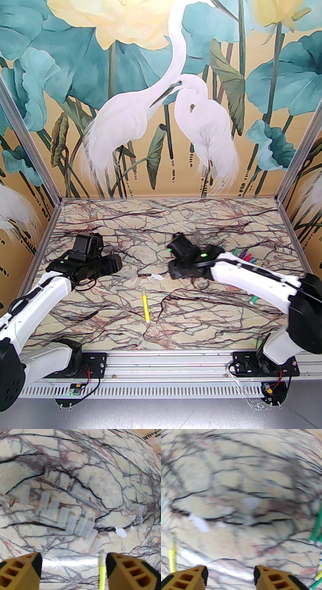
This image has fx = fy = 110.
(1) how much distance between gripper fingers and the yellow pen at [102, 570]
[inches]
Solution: 7.1 inches
